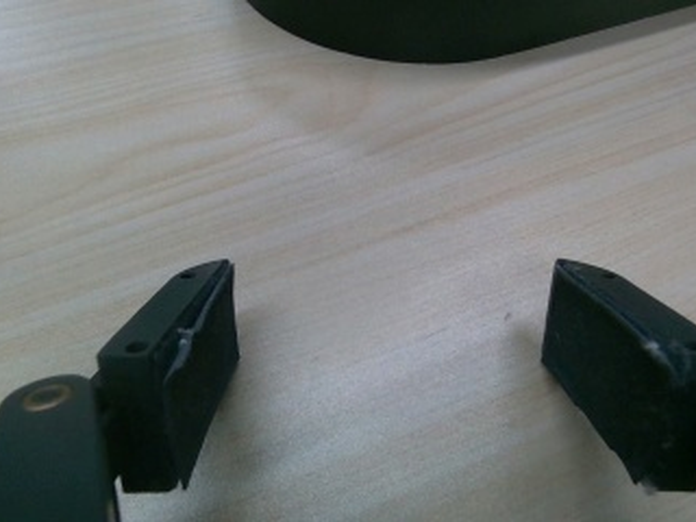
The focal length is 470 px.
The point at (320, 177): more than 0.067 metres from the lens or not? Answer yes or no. yes
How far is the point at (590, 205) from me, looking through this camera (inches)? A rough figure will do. 5 inches
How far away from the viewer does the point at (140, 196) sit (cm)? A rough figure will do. 13 centimetres
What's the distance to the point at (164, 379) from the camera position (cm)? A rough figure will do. 6 centimetres
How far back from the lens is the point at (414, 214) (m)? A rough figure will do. 0.13 metres
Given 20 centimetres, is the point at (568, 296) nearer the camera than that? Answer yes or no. yes
